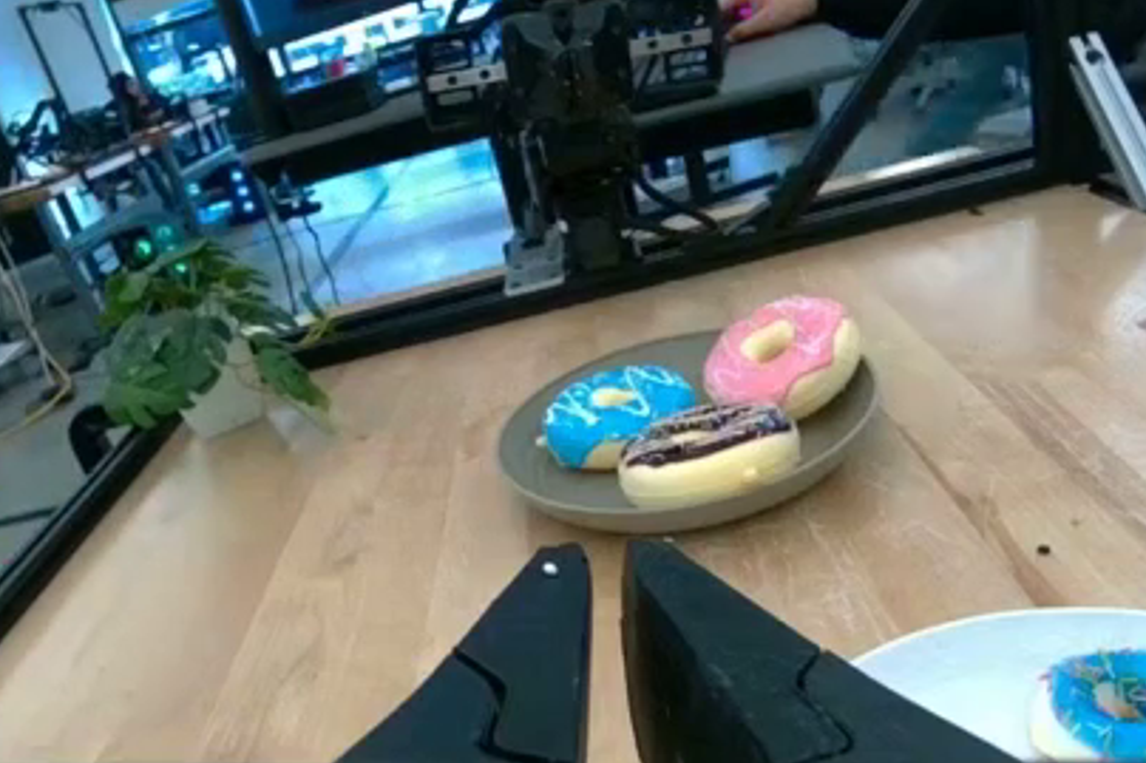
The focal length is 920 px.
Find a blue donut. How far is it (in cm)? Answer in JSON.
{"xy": [631, 395], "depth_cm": 47.6}
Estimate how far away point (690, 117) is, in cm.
112.8
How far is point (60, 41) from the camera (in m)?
4.26
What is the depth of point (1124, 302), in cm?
49.8
